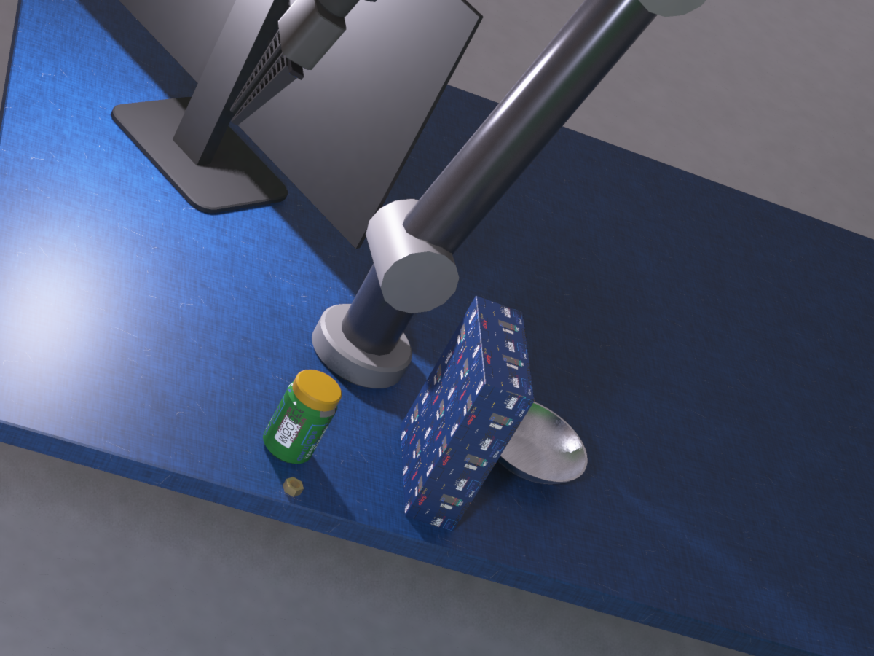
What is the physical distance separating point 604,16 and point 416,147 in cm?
79.4

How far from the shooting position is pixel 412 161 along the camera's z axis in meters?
3.062

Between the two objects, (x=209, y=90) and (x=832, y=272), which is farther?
(x=832, y=272)

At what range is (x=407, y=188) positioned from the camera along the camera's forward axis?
2.997 m

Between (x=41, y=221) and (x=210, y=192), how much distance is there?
0.885ft

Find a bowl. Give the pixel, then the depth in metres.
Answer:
(545, 449), 2.646 metres

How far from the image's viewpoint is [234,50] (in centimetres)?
269.9

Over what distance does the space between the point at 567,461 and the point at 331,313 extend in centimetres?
34.8

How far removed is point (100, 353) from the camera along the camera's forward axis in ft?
7.915

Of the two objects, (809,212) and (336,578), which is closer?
(336,578)

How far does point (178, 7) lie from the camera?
9.163 ft

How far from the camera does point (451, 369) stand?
96.23 inches

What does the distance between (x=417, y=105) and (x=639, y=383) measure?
56.0 cm

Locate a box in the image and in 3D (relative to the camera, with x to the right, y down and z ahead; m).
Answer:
(465, 413), at (0.032, 0.095, 2.344)

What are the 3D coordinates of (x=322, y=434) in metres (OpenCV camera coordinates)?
(-0.130, 0.121, 2.397)

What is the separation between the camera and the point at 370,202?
2624 millimetres

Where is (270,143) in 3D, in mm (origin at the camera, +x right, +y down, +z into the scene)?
(-215, -238, 2722)

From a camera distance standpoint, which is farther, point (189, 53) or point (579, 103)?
point (189, 53)

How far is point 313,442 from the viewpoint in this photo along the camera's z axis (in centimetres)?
239.4
